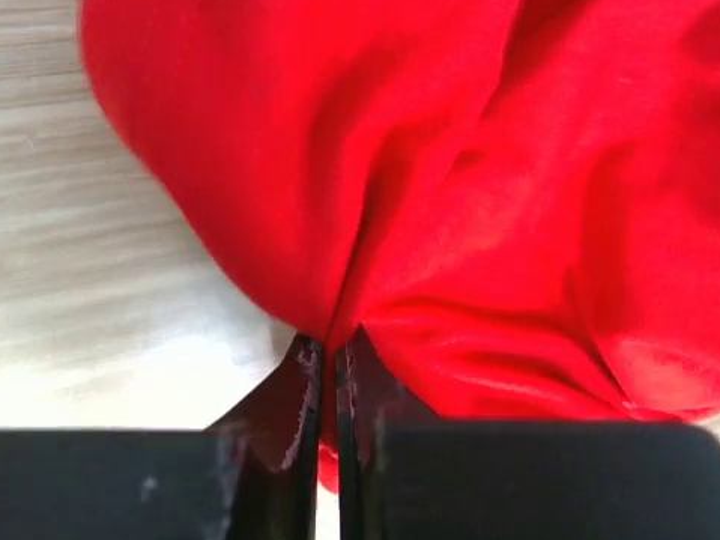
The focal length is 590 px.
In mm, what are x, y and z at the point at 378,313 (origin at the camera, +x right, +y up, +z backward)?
(5, -11, -157)

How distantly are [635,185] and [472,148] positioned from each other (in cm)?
5.8

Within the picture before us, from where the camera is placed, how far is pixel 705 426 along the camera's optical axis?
303 mm

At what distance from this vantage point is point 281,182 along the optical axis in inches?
4.96

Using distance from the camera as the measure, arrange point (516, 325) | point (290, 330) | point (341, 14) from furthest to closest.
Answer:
1. point (516, 325)
2. point (290, 330)
3. point (341, 14)

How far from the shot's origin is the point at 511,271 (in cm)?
17.1

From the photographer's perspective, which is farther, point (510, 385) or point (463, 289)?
point (510, 385)

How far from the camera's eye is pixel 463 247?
0.154 metres

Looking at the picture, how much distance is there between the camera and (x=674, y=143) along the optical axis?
16.4 cm

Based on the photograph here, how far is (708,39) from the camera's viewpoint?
14.9cm

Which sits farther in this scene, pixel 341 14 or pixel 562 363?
pixel 562 363

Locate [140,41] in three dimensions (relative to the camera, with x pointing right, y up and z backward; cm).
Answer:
(-3.9, 4.1, -10.3)

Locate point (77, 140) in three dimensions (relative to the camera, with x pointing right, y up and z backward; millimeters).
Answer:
(-53, 24, -110)

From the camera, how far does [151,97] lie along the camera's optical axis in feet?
0.356

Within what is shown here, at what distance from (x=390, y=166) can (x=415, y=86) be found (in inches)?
0.73

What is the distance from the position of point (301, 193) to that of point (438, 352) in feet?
0.237

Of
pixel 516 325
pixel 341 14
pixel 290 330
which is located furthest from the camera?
pixel 516 325

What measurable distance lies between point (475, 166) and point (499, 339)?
0.061 metres

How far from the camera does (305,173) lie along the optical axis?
0.416 ft

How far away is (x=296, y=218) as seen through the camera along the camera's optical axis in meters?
0.131

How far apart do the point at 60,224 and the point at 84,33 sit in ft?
0.129

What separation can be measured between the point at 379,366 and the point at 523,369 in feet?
0.315

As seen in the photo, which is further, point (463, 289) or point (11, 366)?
point (463, 289)
